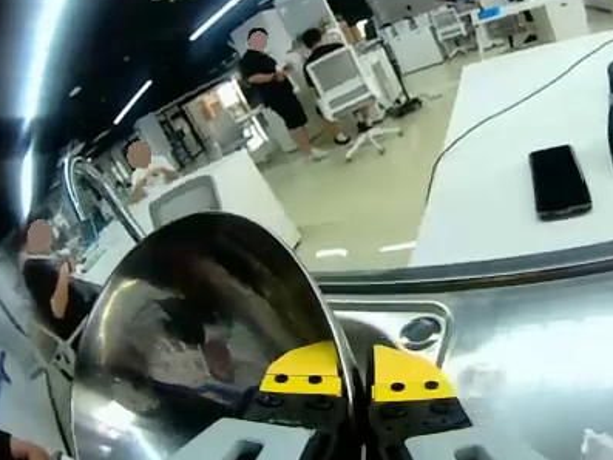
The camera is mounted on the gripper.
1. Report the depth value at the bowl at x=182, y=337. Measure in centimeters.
around 19.8 cm
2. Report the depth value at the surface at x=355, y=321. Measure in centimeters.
around 32.8 cm
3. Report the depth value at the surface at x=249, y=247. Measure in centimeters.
around 16.4 cm
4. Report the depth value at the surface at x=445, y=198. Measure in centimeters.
around 47.1 cm
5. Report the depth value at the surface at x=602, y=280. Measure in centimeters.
around 18.2 cm
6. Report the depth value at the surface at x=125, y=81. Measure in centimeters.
around 423.2 cm
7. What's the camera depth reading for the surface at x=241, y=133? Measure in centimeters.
around 457.6 cm
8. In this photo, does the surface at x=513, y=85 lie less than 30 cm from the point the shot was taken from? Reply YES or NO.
NO
